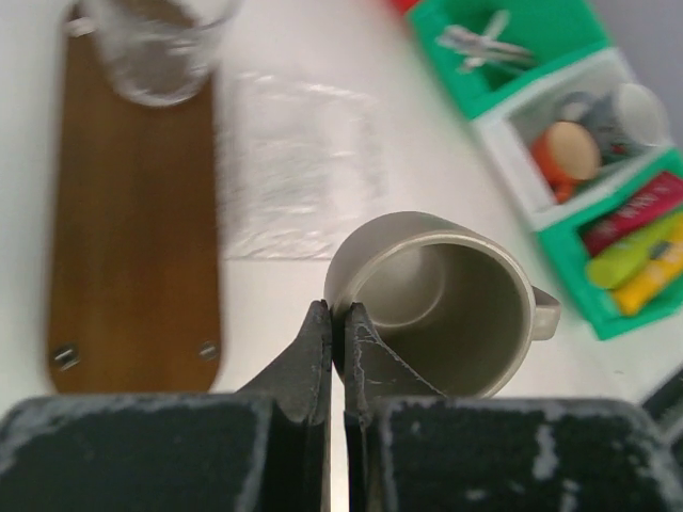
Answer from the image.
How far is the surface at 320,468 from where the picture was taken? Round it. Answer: About 5 cm.
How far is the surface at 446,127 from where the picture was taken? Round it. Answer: About 45 cm.
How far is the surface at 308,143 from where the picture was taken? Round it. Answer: About 39 cm.
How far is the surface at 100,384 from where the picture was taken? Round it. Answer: About 26 cm.
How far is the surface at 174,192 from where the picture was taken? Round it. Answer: About 31 cm.
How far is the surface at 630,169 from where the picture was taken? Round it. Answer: About 43 cm.
